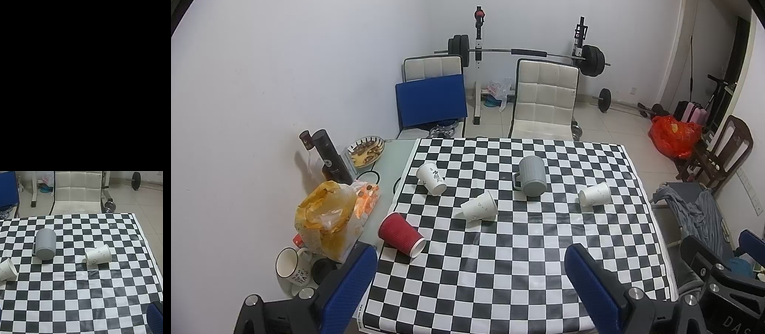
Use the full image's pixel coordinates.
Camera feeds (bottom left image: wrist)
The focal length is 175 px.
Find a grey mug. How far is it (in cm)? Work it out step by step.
Location: (45, 243)
Endpoints: (44, 260), (45, 228)
Span in the image = √((45 - 44)² + (260 - 228)²) = 32 px
True span ≈ 13.1 cm
Distance from the camera = focal length × true span / span in the image = 175 × 13.1 / 32 = 71.6 cm
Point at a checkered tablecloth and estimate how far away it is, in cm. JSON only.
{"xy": [64, 309], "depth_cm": 57.6}
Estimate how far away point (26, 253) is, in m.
0.730
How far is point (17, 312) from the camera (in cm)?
55.9
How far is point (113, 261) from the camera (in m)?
0.716
